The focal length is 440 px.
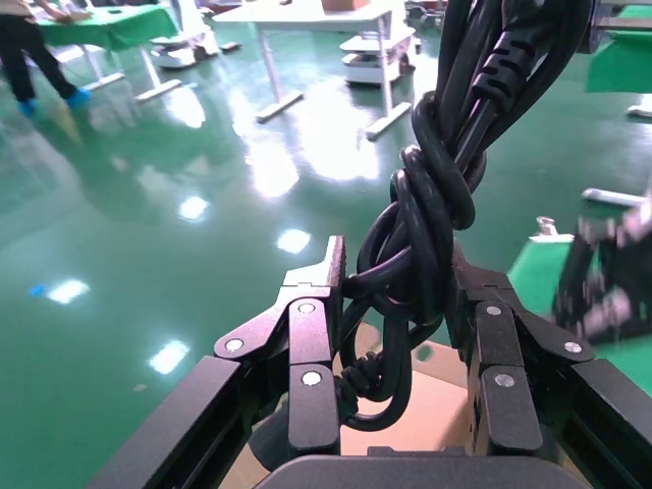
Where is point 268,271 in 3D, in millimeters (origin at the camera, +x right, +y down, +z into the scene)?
(-233, 113, 1869)

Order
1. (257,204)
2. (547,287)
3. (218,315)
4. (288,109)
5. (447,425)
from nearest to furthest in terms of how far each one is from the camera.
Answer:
(447,425) < (547,287) < (218,315) < (257,204) < (288,109)

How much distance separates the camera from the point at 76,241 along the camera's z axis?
226.4cm

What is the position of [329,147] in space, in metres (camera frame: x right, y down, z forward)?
(0.027, -0.570, 2.622)

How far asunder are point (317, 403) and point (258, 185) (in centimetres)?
237.3

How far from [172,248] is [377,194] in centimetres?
98.9

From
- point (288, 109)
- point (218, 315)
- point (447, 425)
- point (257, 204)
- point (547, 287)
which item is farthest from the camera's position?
point (288, 109)

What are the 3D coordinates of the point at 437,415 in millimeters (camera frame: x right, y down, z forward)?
(133, 203, 514)

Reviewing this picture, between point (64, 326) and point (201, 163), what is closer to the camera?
point (64, 326)

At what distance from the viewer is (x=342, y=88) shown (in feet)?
10.69

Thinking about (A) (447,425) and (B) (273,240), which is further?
(B) (273,240)

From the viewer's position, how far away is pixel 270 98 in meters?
3.32

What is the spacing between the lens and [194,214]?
89.99 inches

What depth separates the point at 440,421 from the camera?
508mm

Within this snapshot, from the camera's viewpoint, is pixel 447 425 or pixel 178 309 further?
pixel 178 309

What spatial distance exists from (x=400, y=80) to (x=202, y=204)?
1767 millimetres

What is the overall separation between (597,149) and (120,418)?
7.807 feet

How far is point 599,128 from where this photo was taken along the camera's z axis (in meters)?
2.27

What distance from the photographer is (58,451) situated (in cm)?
137.4

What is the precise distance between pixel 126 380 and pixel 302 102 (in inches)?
88.84

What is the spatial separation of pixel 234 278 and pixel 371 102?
1.71 m

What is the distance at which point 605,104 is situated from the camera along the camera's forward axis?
2.46 metres

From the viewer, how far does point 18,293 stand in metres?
2.01
